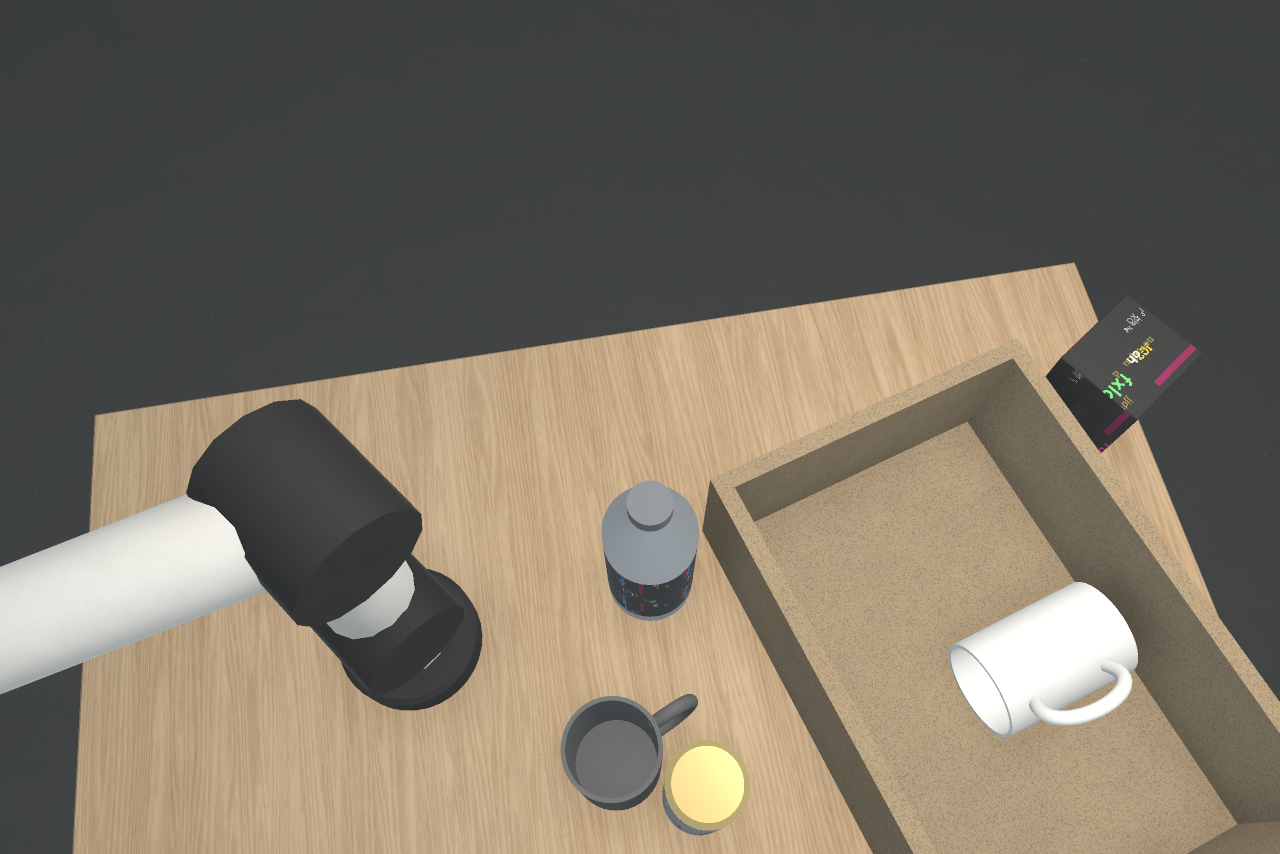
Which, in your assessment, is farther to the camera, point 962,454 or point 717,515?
point 962,454

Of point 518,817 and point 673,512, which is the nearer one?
point 673,512

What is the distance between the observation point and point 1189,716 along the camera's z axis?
72.3cm

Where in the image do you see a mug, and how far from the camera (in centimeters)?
[1047,662], 69.8 centimeters

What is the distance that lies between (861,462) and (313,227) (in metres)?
1.218

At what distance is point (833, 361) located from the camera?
879 mm

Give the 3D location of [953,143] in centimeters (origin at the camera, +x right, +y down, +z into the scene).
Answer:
(55.3, -50.0, 176.3)

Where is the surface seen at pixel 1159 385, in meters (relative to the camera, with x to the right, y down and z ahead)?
(0.379, -0.030, 0.728)

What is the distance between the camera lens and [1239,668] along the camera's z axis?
2.140ft

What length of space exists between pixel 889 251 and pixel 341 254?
36.28 inches

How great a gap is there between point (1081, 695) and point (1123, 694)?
43mm

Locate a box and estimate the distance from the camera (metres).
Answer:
(1120, 370), 0.733 metres

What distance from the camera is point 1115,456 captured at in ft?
2.759

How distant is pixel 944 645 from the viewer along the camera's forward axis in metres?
0.776

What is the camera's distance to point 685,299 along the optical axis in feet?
5.385

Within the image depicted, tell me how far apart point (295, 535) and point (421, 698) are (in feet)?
0.999

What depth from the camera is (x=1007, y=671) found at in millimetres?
696

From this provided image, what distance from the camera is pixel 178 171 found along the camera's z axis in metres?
1.755
